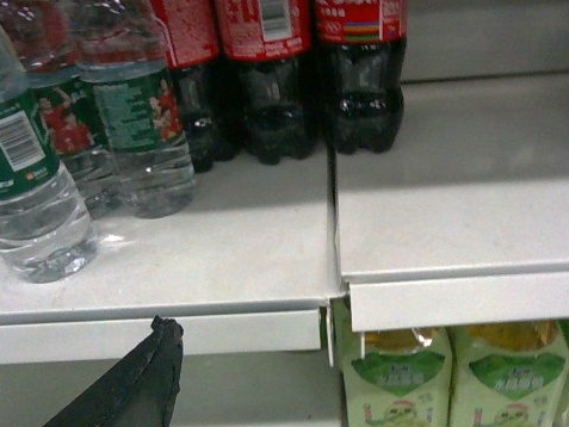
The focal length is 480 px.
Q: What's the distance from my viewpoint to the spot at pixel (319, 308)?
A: Approximately 30.5cm.
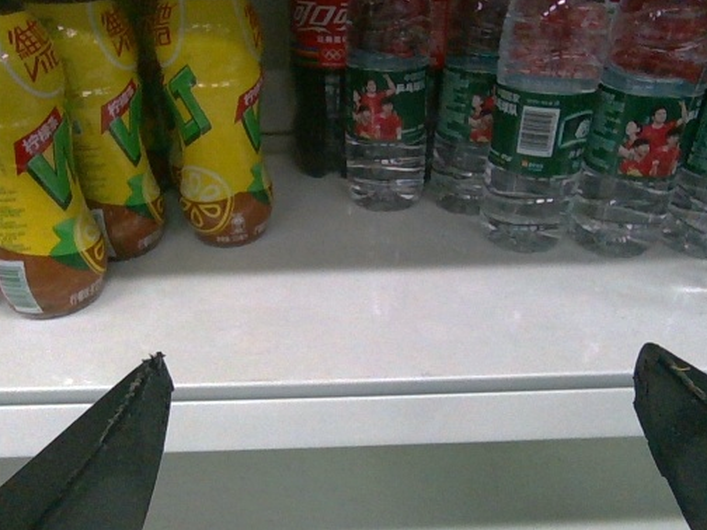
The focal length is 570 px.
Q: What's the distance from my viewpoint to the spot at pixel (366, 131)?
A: Approximately 42.8cm.
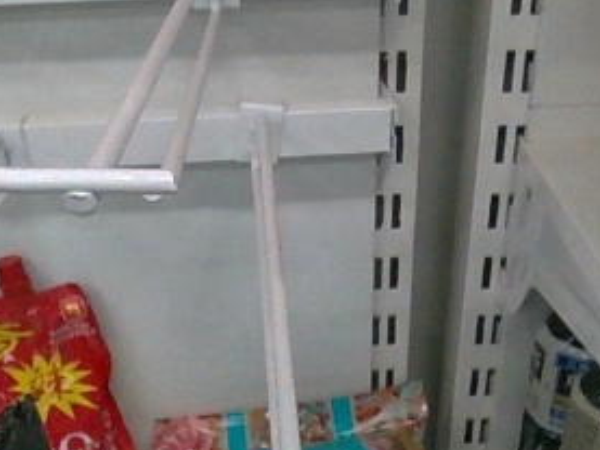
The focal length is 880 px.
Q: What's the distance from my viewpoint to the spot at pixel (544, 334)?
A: Approximately 59.1cm.
